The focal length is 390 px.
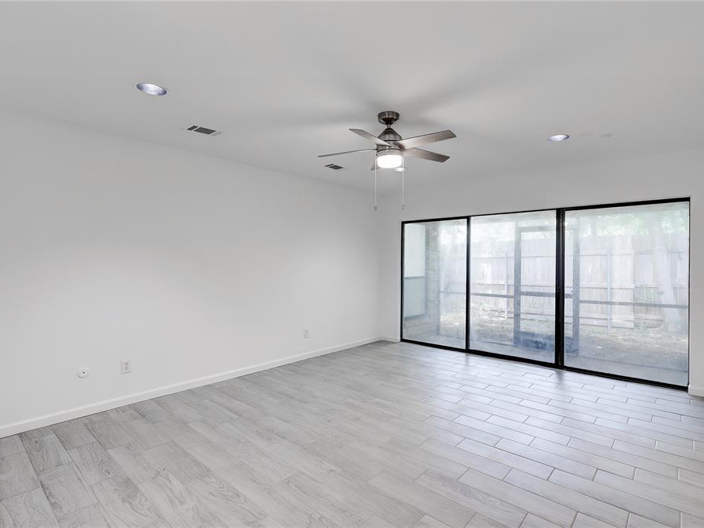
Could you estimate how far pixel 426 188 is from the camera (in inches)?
241

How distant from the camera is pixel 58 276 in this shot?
3415 mm

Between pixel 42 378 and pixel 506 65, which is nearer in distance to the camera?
pixel 506 65

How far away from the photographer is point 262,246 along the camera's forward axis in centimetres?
495

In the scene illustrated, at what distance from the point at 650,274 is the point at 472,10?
13.0ft

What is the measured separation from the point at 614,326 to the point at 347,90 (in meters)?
4.12

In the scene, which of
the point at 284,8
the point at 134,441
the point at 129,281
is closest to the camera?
the point at 284,8

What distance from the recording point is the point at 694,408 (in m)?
3.53

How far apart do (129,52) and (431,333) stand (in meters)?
5.26

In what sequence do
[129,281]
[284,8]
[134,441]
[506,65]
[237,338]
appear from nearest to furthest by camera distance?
[284,8]
[506,65]
[134,441]
[129,281]
[237,338]

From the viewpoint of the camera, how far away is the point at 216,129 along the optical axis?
356 centimetres

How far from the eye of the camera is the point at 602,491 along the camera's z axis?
89.2 inches

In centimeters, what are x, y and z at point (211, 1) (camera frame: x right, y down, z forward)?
(-66, -123, 185)

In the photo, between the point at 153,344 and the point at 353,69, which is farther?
the point at 153,344

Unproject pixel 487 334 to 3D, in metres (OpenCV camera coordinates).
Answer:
(1.98, 1.03, 5.62)

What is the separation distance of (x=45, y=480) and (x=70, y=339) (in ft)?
4.27

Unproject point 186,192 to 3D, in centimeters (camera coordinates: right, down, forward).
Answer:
(-176, -76, 424)

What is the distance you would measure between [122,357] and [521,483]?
3.55m

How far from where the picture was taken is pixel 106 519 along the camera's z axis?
213 centimetres

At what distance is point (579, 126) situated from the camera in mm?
3342

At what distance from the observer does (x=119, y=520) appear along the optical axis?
2.11 m

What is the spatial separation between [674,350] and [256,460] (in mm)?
4468

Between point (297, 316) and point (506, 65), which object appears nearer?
point (506, 65)
